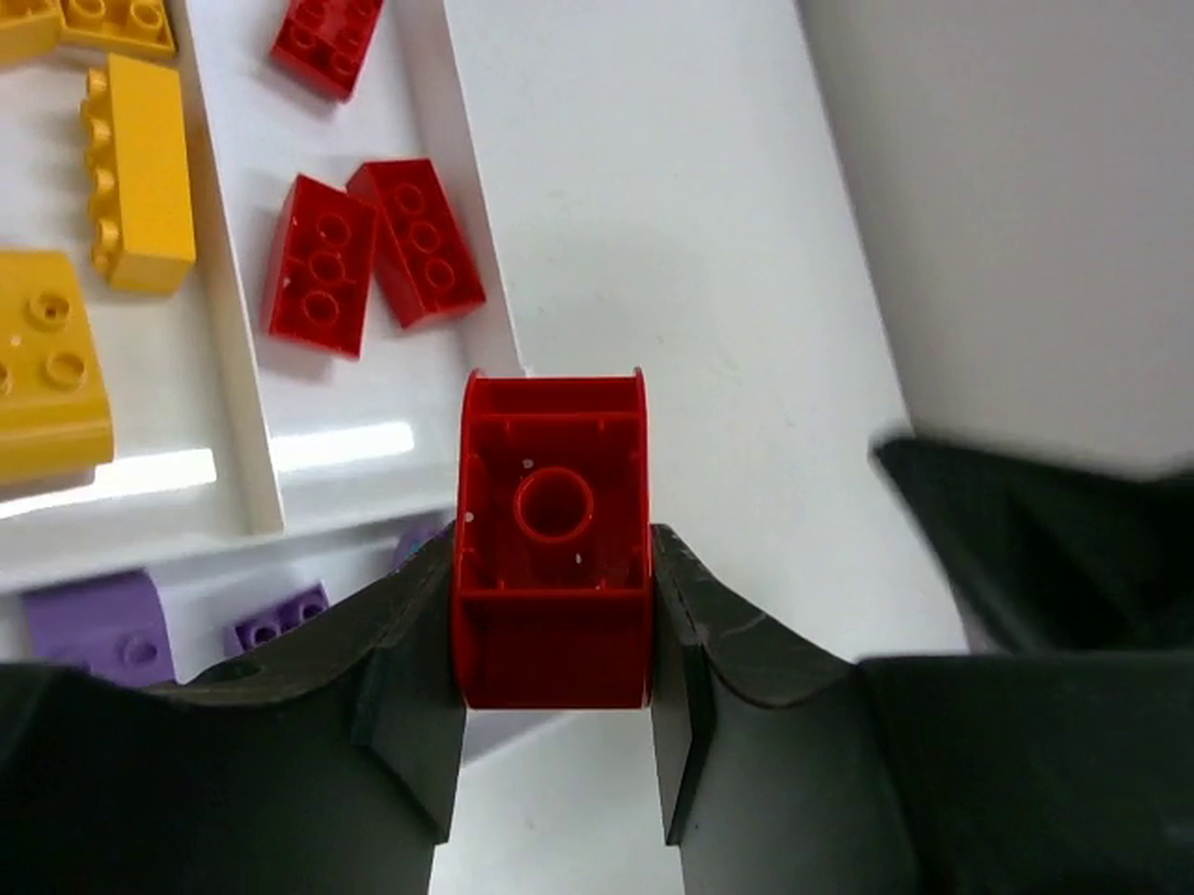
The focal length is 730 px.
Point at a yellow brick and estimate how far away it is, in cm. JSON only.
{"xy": [138, 209], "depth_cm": 21.3}
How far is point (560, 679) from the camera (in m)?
0.12
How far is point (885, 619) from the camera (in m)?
0.53
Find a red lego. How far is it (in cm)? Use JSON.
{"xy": [553, 521], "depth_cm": 13.4}
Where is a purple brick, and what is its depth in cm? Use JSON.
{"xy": [250, 629], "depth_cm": 22.4}
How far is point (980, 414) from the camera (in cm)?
60.5
